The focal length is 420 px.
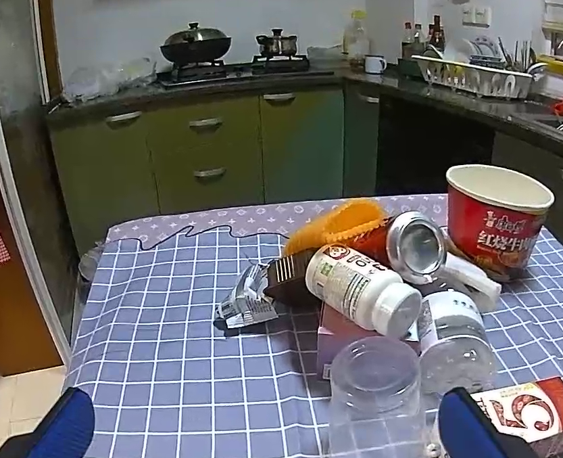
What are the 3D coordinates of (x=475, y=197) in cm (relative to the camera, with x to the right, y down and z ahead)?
(20.7, -3.8, 41.2)

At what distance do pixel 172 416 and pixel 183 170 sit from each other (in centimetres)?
148.5

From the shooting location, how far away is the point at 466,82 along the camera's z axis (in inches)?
55.20

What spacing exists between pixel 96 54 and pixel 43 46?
1.030ft

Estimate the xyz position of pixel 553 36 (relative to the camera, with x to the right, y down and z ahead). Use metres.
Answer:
(1.122, -0.835, 1.322)

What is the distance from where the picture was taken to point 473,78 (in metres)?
1.362

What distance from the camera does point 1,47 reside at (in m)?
0.977

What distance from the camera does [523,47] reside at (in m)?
1.343

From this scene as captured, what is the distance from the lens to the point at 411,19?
6.123 ft

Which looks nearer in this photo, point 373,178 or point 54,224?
point 54,224

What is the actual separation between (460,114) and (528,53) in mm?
569

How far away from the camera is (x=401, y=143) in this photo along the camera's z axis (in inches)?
58.69

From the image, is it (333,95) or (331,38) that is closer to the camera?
(333,95)

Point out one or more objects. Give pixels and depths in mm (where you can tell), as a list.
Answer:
- checked tablecloth [167,375]: 332 mm
- milk carton [535,416]: 233 mm
- can [413,247]: 350 mm
- clear plastic cup [374,416]
- red noodle bowl [496,220]: 406 mm
- white bottle [361,289]: 285 mm

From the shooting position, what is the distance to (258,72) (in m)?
1.764

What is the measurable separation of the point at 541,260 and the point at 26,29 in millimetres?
1757

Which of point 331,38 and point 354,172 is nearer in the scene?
point 354,172

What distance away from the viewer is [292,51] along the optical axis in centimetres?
189.4
